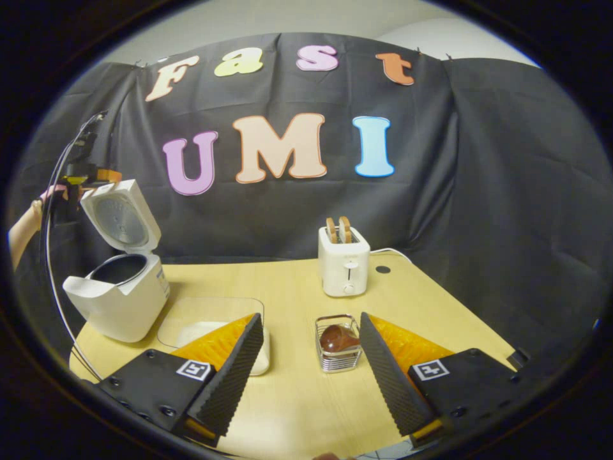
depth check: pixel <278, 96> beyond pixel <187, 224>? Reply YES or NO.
NO

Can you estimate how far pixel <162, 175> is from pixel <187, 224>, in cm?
Somewhere around 26.2 cm.

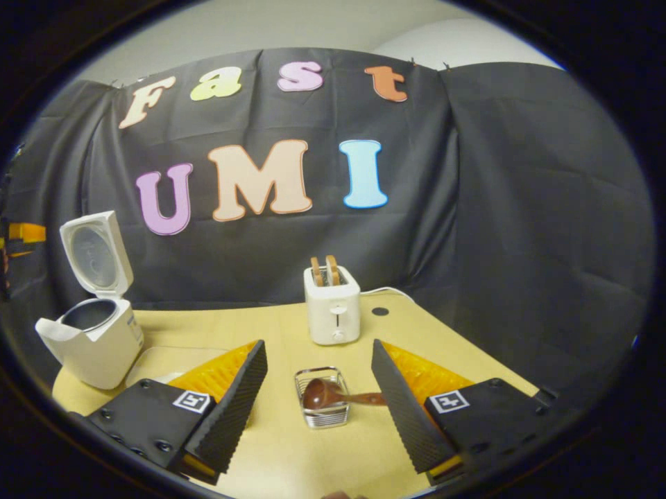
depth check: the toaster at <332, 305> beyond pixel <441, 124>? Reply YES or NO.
NO

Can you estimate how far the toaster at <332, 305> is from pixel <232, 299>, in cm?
Somewhere around 45.3 cm.

